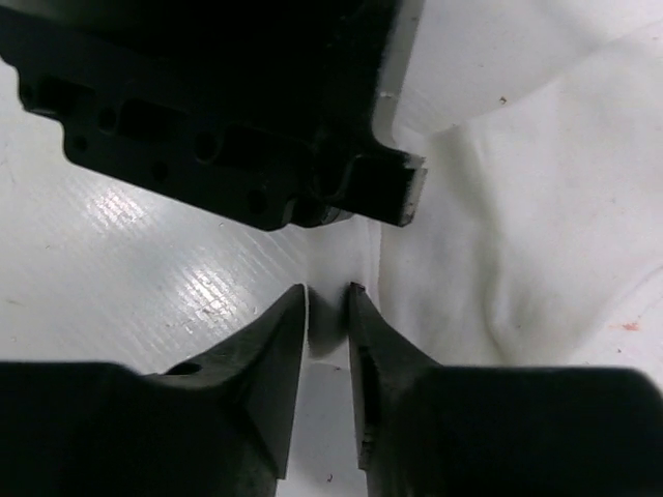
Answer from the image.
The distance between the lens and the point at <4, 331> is 15.9 cm.
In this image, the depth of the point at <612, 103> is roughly 16.4 cm.
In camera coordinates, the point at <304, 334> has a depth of 15.6 cm.
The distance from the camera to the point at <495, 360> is 15.9 cm.
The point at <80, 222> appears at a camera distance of 16.1 cm.
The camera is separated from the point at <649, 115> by 16.4 cm.
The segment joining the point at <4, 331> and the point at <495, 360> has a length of 19.3 cm.
